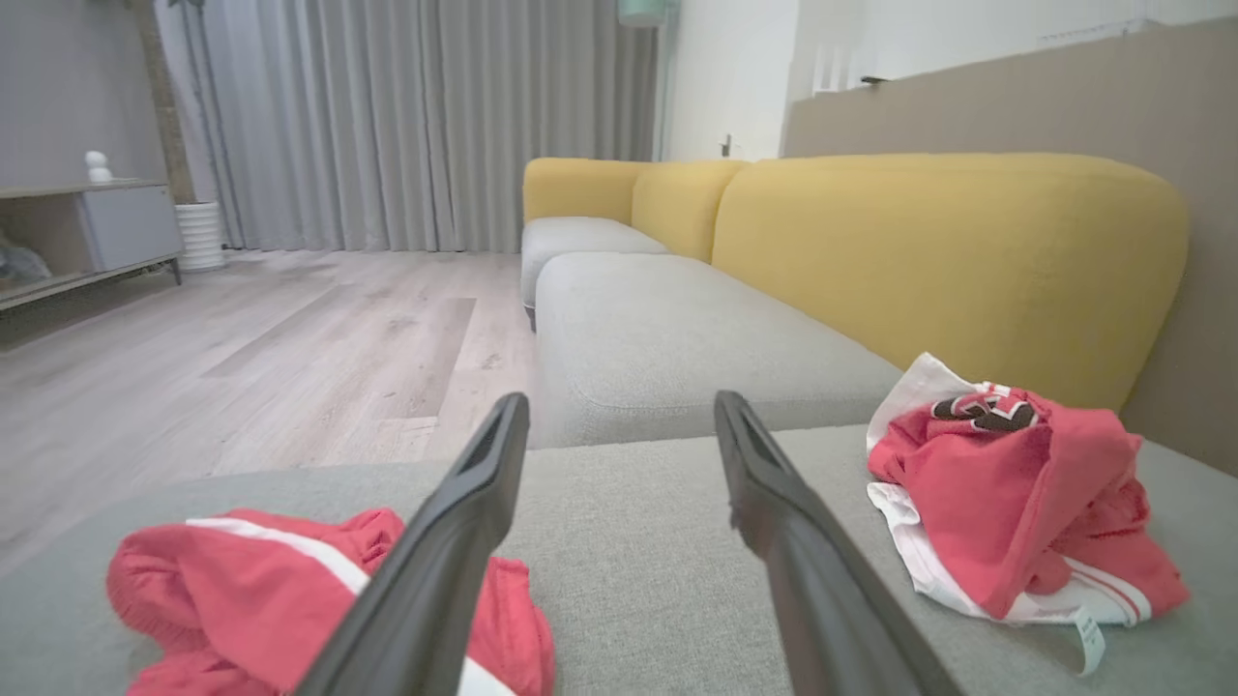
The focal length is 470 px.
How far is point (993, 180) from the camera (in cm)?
67.9
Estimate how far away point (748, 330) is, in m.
0.796
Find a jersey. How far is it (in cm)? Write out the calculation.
Pixel: (1015, 494)
Endpoints: (977, 617), (1079, 409)
Size in pixels = sqrt((1079 - 977)**2 + (617 - 409)**2) = 232 px
Real size ~ 13.2 cm
Depth = focal length * real size / size in pixels = 470 * 13.2 / 232 = 26.7 cm
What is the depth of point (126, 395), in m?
1.211
